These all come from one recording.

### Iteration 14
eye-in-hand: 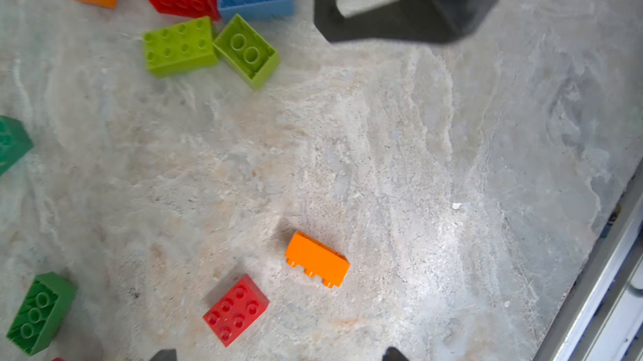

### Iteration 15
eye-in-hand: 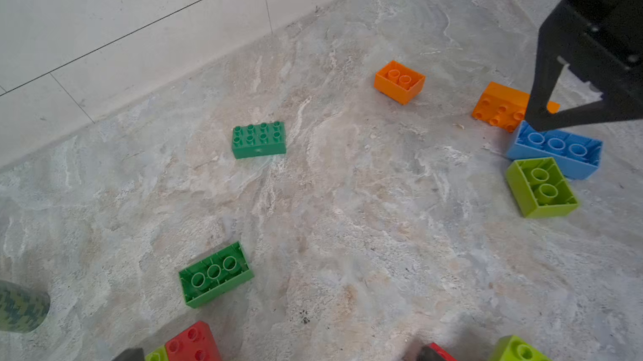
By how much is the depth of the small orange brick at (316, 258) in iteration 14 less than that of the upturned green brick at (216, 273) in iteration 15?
5 cm
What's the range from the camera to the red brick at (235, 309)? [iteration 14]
23 cm
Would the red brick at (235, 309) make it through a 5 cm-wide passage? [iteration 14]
yes
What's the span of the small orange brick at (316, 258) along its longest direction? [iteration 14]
5 cm
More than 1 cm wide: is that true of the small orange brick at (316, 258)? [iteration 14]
yes
